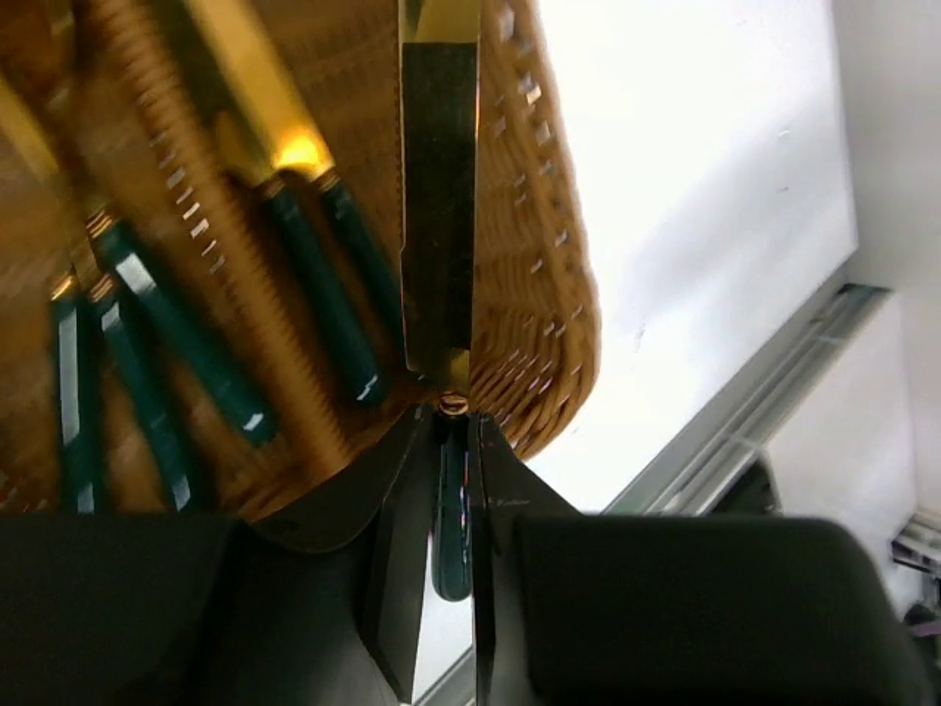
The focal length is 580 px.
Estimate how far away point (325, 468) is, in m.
0.165
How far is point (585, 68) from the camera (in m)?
0.257
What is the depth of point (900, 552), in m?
0.588
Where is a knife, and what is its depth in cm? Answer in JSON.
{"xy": [438, 30], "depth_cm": 9.9}
